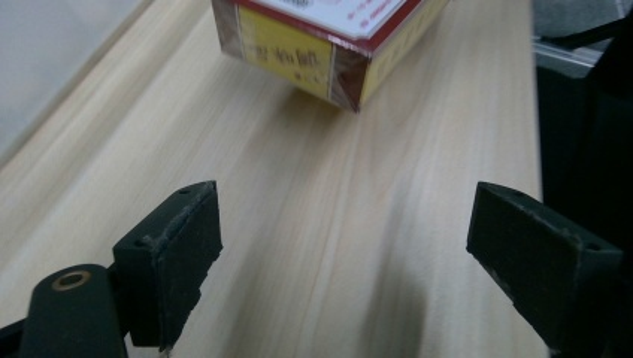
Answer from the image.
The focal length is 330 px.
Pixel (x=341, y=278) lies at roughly 120 millimeters from the camera.
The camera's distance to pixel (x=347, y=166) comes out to 143 millimeters.
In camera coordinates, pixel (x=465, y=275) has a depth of 124 millimeters.
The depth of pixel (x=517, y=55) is 188 millimeters.
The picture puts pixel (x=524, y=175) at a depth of 148 millimeters.
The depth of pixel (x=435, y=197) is 139 millimeters.
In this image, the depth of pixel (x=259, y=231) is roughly 125 millimeters.
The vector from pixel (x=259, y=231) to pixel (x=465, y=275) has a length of 81 millimeters.
